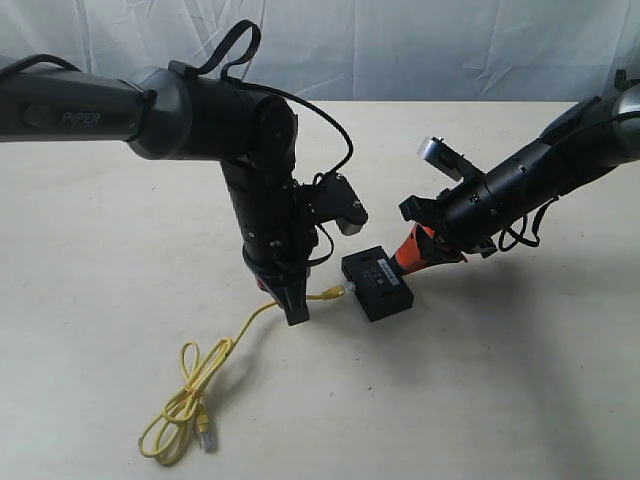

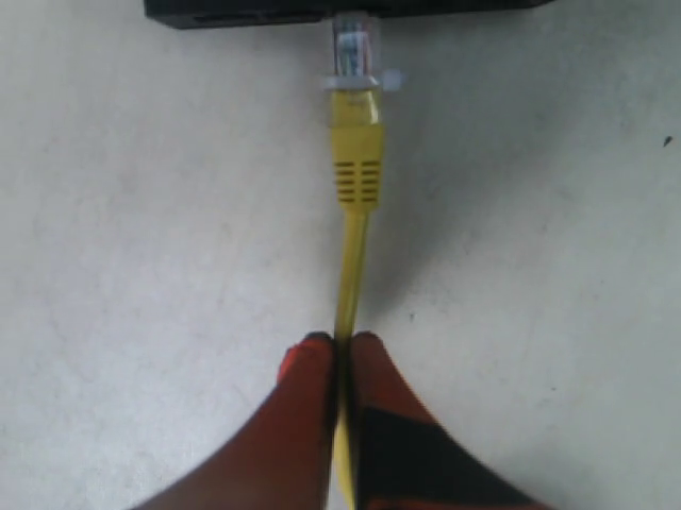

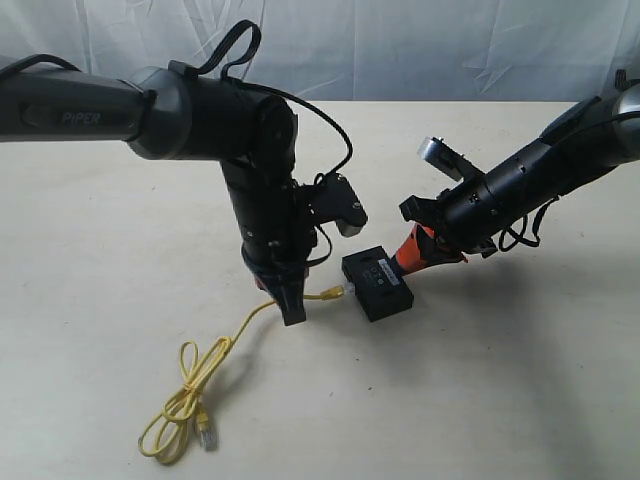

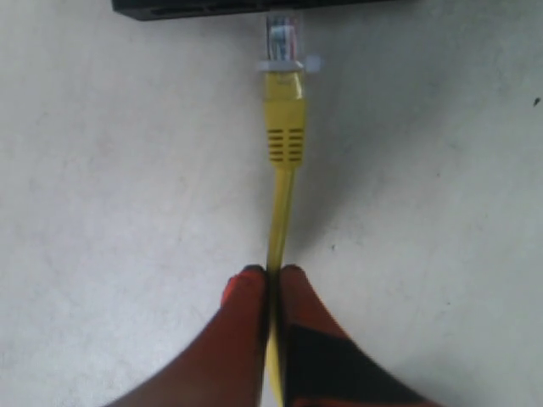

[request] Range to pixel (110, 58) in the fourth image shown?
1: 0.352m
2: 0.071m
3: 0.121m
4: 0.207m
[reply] 3
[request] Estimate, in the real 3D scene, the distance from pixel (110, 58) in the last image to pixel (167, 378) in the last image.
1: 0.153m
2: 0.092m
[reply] 2
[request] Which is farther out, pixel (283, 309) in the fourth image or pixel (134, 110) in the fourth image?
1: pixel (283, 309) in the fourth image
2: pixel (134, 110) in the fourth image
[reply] 2
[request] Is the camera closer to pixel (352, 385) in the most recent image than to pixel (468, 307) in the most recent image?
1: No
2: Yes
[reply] 2
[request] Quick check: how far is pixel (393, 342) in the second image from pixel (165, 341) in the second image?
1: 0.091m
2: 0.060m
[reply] 2
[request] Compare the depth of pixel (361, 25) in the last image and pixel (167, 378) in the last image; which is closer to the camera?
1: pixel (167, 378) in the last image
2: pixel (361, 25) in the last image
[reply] 1
